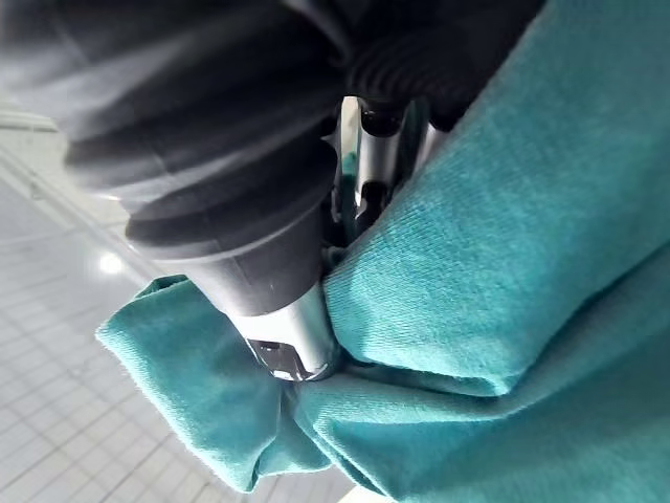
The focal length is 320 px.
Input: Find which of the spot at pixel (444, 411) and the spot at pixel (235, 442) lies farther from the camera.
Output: Probably the spot at pixel (235, 442).
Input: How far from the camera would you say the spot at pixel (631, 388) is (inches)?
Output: Depth: 2.5 inches.
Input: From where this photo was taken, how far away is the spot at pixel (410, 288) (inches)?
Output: The spot at pixel (410, 288) sits about 2.5 inches away.
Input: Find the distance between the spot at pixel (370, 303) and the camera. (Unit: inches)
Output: The depth is 2.6 inches.
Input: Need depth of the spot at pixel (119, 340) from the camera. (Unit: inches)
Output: Close to 3.2 inches.
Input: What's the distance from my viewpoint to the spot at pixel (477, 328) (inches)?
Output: 2.5 inches, roughly.
